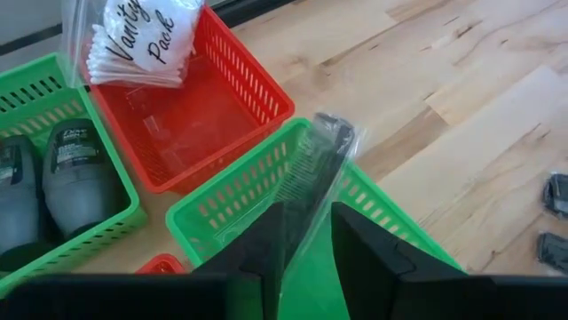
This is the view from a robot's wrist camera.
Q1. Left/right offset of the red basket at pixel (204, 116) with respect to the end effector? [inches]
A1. 3.4 left

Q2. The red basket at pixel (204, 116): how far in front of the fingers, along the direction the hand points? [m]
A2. 0.167

